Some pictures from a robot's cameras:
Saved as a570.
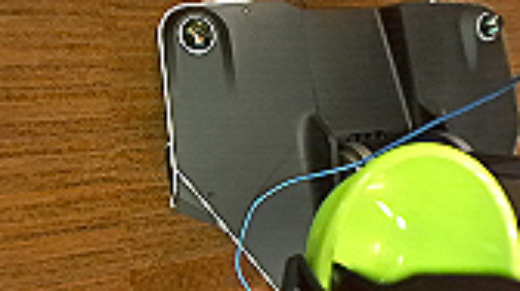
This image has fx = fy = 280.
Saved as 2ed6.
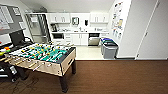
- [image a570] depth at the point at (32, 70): 62.5 cm
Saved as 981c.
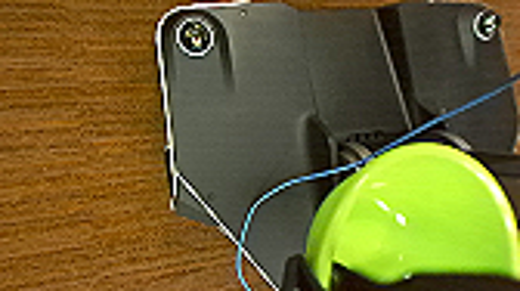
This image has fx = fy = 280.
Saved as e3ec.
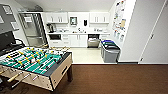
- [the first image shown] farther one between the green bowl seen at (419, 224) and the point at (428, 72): the point at (428, 72)
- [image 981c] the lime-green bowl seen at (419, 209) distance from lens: 14.4 cm
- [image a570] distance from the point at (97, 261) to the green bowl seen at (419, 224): 73.9 cm
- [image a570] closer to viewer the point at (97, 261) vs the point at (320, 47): the point at (320, 47)
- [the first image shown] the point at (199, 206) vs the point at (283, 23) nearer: the point at (199, 206)
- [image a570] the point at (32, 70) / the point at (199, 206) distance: 54.7 cm
